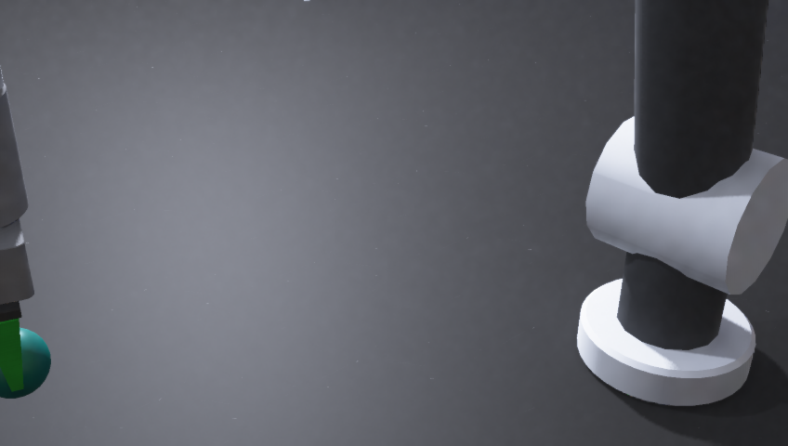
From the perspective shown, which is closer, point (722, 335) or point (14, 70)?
point (722, 335)

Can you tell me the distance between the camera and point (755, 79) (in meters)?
0.593

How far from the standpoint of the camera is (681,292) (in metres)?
0.686

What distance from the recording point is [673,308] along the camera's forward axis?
2.275 ft

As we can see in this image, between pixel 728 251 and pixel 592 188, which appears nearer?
pixel 728 251

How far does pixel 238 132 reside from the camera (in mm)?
1151

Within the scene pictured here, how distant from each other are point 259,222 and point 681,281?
1.475ft

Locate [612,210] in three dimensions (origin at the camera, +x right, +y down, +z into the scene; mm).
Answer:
(163, -9, 679)

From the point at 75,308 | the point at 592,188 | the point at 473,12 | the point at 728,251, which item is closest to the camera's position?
the point at 728,251

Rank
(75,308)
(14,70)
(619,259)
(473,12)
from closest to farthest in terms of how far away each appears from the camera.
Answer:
1. (75,308)
2. (619,259)
3. (14,70)
4. (473,12)

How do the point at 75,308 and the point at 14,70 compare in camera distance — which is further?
the point at 14,70

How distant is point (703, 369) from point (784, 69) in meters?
0.823

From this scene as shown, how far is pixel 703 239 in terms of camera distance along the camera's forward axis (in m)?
0.634

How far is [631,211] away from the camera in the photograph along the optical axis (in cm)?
66.9

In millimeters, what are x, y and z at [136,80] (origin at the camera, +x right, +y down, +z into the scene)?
(-369, -204, 1307)

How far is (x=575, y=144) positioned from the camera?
112.4 cm

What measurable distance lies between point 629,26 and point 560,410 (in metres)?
0.991

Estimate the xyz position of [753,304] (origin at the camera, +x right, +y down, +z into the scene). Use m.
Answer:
(0.326, 0.074, 0.827)

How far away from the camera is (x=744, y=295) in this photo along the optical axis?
83.9cm

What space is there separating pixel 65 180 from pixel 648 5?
71.1 centimetres

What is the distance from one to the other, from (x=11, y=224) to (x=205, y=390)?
270mm

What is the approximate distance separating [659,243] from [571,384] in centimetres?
14.1

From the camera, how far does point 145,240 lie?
92.2 cm
